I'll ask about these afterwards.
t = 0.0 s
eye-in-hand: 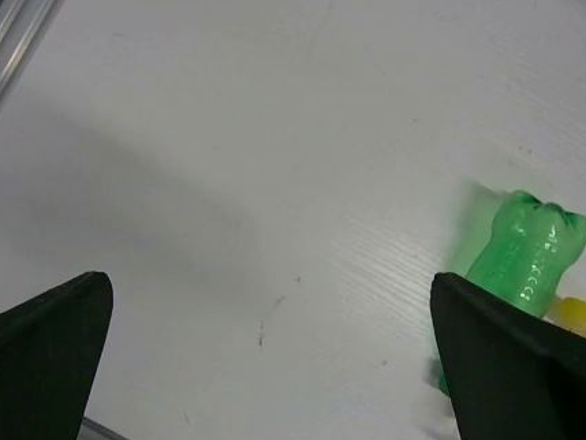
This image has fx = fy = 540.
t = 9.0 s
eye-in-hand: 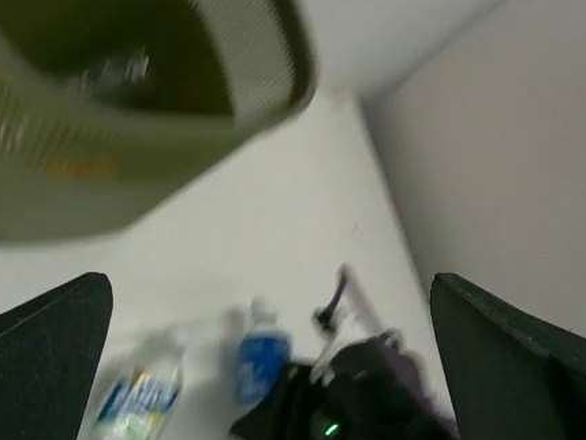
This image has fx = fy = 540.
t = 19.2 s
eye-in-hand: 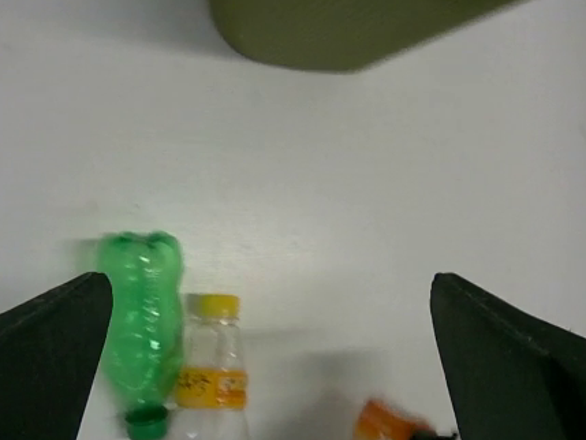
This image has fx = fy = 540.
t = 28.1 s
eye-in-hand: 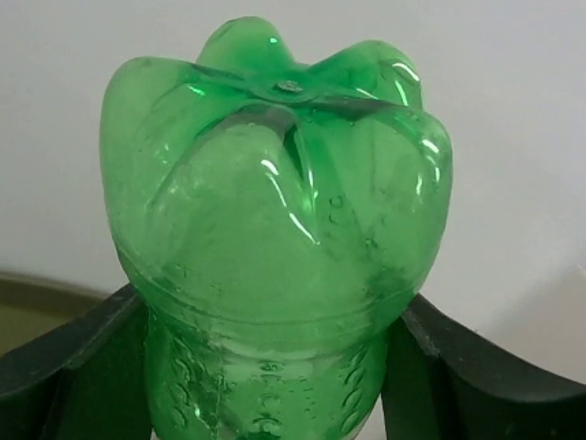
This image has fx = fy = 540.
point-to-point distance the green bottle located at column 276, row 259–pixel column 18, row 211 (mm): 301
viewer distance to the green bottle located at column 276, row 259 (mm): 91
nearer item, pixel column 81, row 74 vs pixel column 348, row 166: pixel column 348, row 166
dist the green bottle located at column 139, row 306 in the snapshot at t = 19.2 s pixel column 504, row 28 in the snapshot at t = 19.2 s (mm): 559
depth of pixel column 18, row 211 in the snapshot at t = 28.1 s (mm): 337
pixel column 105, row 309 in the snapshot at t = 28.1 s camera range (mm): 113
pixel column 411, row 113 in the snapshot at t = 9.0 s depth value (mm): 951
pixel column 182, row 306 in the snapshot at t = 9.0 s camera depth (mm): 613
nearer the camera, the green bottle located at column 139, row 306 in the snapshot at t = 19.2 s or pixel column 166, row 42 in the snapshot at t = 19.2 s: green bottle located at column 139, row 306 in the snapshot at t = 19.2 s
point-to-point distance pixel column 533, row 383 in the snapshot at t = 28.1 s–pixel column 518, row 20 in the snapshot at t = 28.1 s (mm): 401
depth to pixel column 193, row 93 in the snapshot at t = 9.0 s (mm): 552
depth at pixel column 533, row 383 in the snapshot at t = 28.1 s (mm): 71
